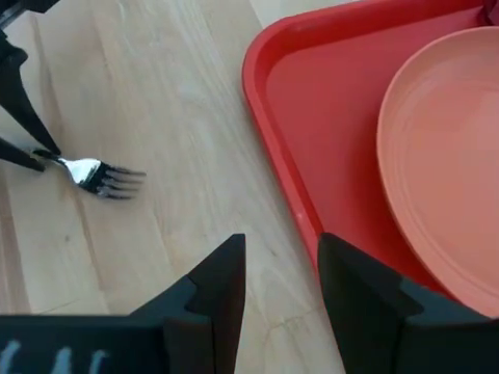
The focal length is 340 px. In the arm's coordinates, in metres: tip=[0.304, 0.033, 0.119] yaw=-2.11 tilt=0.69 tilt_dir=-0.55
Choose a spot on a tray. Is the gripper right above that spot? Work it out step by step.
Tray: pixel (325, 57)
Spot straight below the gripper: (261, 277)
Error right in the image ≈ 0.058 m
Error up in the image ≈ 0.186 m
Image right, in the arm's axes = (cos(yaw), sin(yaw)) = (cos(-2.11), sin(-2.11)) = (-0.513, -0.858)
Image up, in the arm's axes = (-sin(yaw), cos(yaw)) = (0.858, -0.513)
Move = error right × image right + error up × image up = 0.058 × (-0.513, -0.858) + 0.186 × (0.858, -0.513) = (0.130, -0.145) m
New position = tip + move = (0.304, 0.033) + (0.130, -0.145) = (0.434, -0.112) m
Distance to move = √(0.130² + (-0.145)²) = 0.195 m
Lined up (within 0.02 m)? 0.195 ≥ 0.02, so no
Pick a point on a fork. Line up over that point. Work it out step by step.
Fork: pixel (113, 182)
Spot straight below the gripper: (261, 277)
Error right in the image ≈ -0.108 m
Error up in the image ≈ 0.066 m
Image right, in the arm's axes = (cos(yaw), sin(yaw)) = (cos(-2.11), sin(-2.11)) = (-0.513, -0.858)
Image up, in the arm's axes = (-sin(yaw), cos(yaw)) = (0.858, -0.513)
Move = error right × image right + error up × image up = -0.108 × (-0.513, -0.858) + 0.066 × (0.858, -0.513) = (0.112, 0.059) m
New position = tip + move = (0.304, 0.033) + (0.112, 0.059) = (0.416, 0.092) m
Distance to move = √(0.112² + 0.059²) = 0.127 m
Lined up before the move (within 0.02 m)? 0.127 ≥ 0.02, so no
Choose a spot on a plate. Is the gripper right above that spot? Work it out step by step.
Plate: pixel (478, 121)
Spot straight below the gripper: (261, 277)
Error right in the image ≈ 0.181 m
Error up in the image ≈ 0.126 m
Image right, in the arm's axes = (cos(yaw), sin(yaw)) = (cos(-2.11), sin(-2.11)) = (-0.513, -0.858)
Image up, in the arm's axes = (-sin(yaw), cos(yaw)) = (0.858, -0.513)
Move = error right × image right + error up × image up = 0.181 × (-0.513, -0.858) + 0.126 × (0.858, -0.513) = (0.015, -0.220) m
New position = tip + move = (0.304, 0.033) + (0.015, -0.220) = (0.319, -0.187) m
Distance to move = √(0.015² + (-0.220)²) = 0.221 m
Lined up (within 0.02 m)? 0.221 ≥ 0.02, so no
